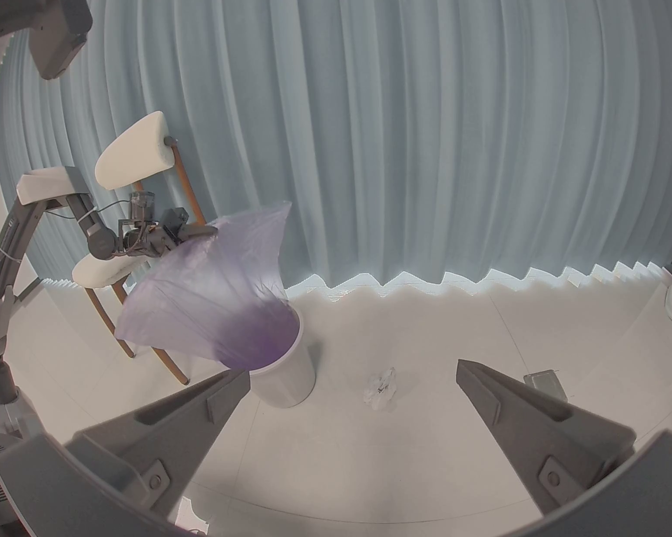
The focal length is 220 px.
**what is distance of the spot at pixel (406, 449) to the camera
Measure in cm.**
42.3 cm

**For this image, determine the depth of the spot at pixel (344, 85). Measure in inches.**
21.8 in

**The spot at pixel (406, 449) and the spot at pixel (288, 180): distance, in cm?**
86.1 cm

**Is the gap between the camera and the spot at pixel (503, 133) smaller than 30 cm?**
no

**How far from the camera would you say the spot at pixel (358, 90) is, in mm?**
551 mm

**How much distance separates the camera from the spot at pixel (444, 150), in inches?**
22.8 in

